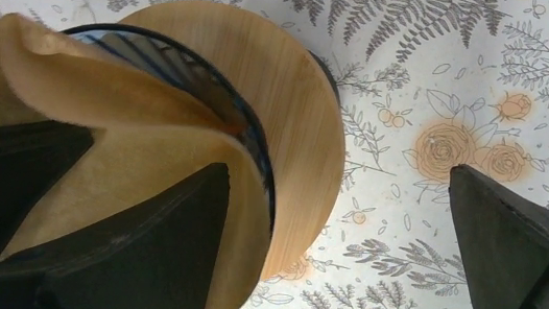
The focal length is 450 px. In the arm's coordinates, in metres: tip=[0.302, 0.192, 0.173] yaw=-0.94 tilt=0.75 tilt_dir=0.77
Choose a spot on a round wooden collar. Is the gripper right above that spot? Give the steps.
Round wooden collar: at (260, 58)
Where the gripper would land: (347, 155)
Gap right in the image ≈ -0.033 m
Gap up in the image ≈ 0.038 m
Image right, in the arm's axes = (cos(yaw), sin(yaw)) = (cos(-0.94), sin(-0.94)) = (0.590, -0.808)
Image up, in the arm's axes = (-sin(yaw), cos(yaw)) = (0.808, 0.590)
Move = gap right × image right + gap up × image up = -0.033 × (0.590, -0.808) + 0.038 × (0.808, 0.590) = (0.011, 0.049) m
Target = tip + move = (0.302, 0.192) + (0.011, 0.049) = (0.313, 0.241) m
Distance to move = √(0.011² + 0.049²) = 0.050 m
Lined up (within 0.02 m)? 0.050 ≥ 0.02, so no
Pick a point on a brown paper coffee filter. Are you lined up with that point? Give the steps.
Brown paper coffee filter: at (76, 88)
Where the gripper would land: (347, 155)
Gap right in the image ≈ -0.067 m
Gap up in the image ≈ 0.030 m
Image right, in the arm's axes = (cos(yaw), sin(yaw)) = (cos(-0.94), sin(-0.94)) = (0.590, -0.808)
Image up, in the arm's axes = (-sin(yaw), cos(yaw)) = (0.808, 0.590)
Move = gap right × image right + gap up × image up = -0.067 × (0.590, -0.808) + 0.030 × (0.808, 0.590) = (-0.015, 0.072) m
Target = tip + move = (0.302, 0.192) + (-0.015, 0.072) = (0.287, 0.264) m
Distance to move = √((-0.015)² + 0.072²) = 0.074 m
Lined up (within 0.02 m)? 0.074 ≥ 0.02, so no
